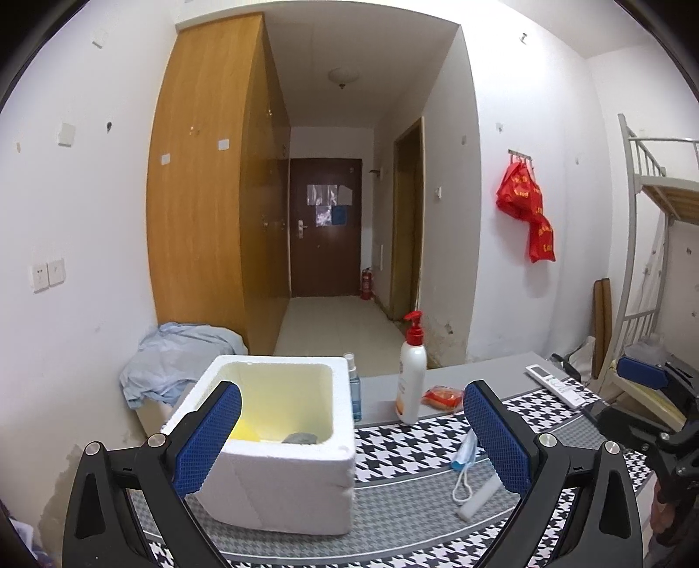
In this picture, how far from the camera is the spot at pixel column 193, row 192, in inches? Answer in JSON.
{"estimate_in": 45}
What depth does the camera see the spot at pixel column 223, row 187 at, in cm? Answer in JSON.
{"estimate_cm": 116}
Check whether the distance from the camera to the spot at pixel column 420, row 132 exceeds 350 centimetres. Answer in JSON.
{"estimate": false}
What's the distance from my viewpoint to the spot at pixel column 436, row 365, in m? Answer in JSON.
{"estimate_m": 1.90}
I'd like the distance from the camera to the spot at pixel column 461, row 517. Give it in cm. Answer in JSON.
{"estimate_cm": 24}
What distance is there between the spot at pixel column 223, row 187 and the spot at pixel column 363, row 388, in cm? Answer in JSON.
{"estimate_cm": 119}
